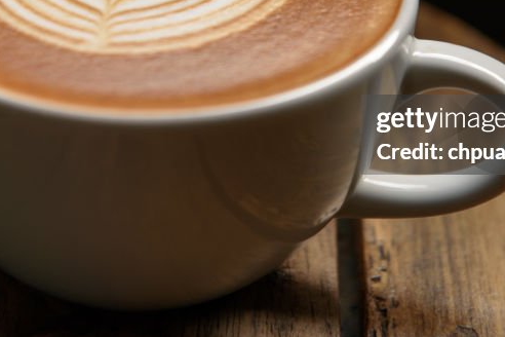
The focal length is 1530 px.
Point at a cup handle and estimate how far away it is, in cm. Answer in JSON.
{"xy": [463, 182], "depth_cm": 29.8}
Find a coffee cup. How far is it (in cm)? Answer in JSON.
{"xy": [156, 64], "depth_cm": 27.1}
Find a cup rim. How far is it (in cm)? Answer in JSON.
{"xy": [142, 114], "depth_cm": 25.5}
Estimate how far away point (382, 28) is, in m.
0.285
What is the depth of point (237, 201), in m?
0.270
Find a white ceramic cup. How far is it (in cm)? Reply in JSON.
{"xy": [171, 163], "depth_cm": 25.9}
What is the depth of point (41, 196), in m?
0.266
